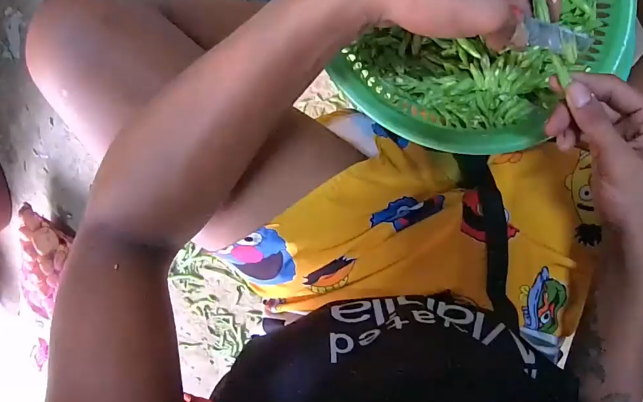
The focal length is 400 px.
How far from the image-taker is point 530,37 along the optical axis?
0.741 feet

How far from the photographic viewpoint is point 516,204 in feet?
1.268

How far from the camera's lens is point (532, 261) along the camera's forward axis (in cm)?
34.2

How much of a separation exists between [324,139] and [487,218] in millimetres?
178

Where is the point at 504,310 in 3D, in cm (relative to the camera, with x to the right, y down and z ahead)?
(16.1, 10.3, 32.7)

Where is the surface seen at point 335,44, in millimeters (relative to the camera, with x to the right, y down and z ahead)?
(7, -89, 216)

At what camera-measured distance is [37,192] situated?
39.10 inches

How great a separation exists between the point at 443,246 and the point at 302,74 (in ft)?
0.700

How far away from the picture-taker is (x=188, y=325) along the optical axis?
1120 millimetres

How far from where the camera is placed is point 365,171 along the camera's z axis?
388mm

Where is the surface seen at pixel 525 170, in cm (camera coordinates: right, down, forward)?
(22.1, -2.9, 39.6)

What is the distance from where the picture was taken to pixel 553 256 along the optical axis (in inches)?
13.49

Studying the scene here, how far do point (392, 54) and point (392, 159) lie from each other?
0.368ft

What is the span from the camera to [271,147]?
0.352 m

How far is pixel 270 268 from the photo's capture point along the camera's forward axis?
366 mm
